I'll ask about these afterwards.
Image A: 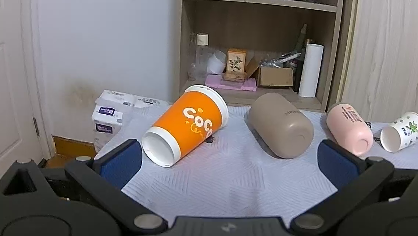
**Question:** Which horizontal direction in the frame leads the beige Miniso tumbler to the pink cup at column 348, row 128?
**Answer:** Right

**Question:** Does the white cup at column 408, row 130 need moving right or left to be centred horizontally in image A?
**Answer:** Left

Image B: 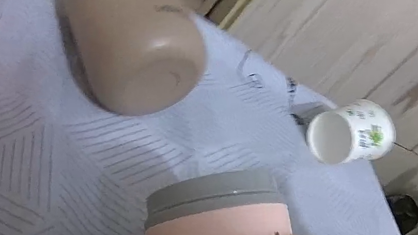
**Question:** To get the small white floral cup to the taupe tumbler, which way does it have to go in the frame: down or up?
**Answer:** Up

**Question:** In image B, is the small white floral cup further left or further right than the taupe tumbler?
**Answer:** Right

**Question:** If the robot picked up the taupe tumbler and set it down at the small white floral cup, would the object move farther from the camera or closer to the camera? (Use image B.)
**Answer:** Farther

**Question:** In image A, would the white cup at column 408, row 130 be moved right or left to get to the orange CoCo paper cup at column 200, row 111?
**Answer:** Left

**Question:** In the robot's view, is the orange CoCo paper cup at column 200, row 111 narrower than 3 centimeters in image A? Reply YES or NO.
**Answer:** NO

